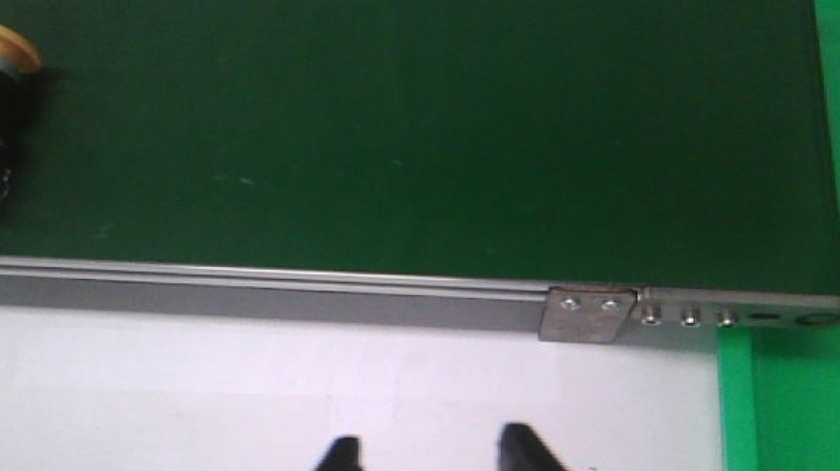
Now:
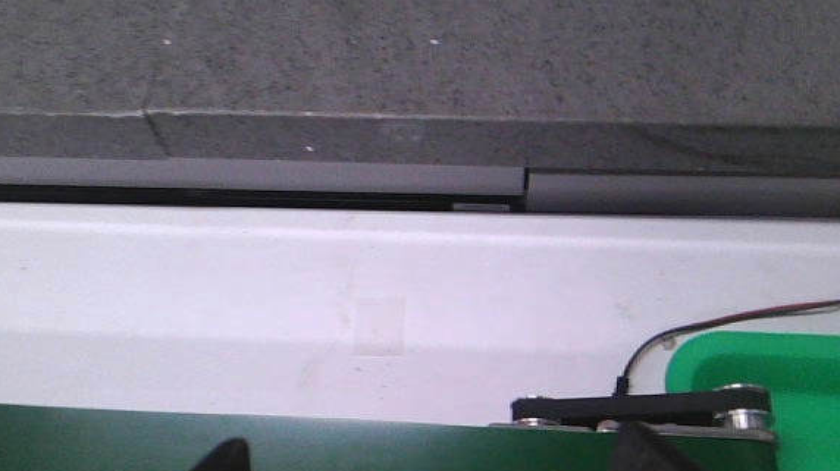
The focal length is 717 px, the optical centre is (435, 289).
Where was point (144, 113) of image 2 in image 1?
out of view
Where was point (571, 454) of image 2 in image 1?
out of view
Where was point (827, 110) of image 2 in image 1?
out of view
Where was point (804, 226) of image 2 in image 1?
out of view
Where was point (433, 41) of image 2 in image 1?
out of view
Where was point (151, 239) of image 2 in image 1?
out of view
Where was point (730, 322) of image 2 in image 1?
out of view
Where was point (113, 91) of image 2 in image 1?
out of view
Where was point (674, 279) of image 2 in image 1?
out of view
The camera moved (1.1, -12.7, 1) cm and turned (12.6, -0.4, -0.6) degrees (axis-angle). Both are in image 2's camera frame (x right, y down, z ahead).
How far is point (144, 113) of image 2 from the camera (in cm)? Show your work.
Match in image 1: out of view, so can't triangulate
Estimated depth ≈ 40.8 cm
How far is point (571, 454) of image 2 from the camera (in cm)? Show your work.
Match in image 1: out of view, so can't triangulate
Estimated depth ≈ 31.9 cm
